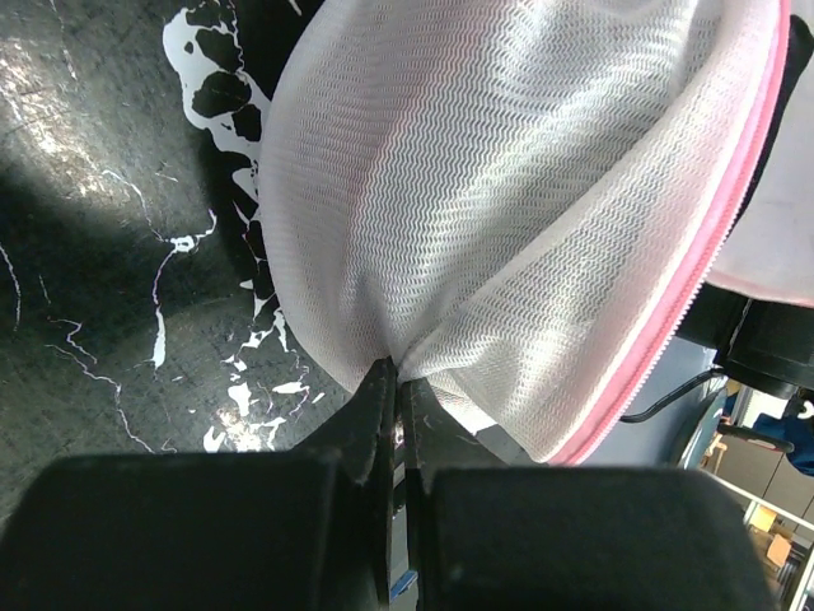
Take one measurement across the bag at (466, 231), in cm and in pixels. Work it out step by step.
Physical span ≈ 11.3 cm
Endpoints: (263, 231), (726, 231)
Span in the image = 726 − 263 = 463 px
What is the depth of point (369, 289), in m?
0.122
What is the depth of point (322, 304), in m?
0.136
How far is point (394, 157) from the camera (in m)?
0.108
